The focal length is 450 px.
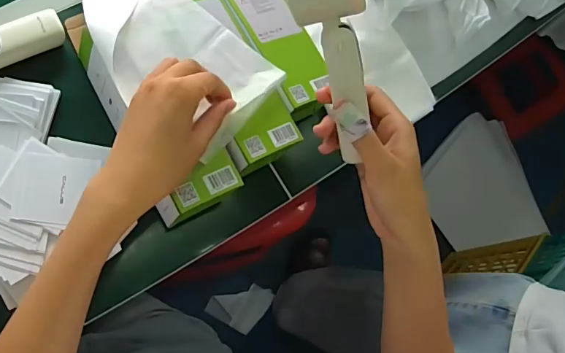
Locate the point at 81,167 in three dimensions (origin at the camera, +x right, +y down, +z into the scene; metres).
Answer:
(-0.175, -0.008, 0.368)

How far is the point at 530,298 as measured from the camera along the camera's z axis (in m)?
0.502

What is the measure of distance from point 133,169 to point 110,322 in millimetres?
307

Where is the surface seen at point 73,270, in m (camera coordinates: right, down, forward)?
(-0.144, 0.066, 0.284)

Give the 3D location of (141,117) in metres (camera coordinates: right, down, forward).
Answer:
(-0.096, -0.041, 0.297)

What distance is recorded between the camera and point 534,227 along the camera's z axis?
1449mm

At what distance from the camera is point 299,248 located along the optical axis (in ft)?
3.862

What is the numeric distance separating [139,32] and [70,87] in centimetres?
9.3

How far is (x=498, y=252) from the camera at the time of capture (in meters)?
1.199

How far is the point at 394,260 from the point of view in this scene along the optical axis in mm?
356

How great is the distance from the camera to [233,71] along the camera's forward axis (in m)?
0.402

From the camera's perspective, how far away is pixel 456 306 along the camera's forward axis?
58.4cm

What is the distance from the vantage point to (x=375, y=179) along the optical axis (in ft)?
1.088

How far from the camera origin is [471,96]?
1.471 metres
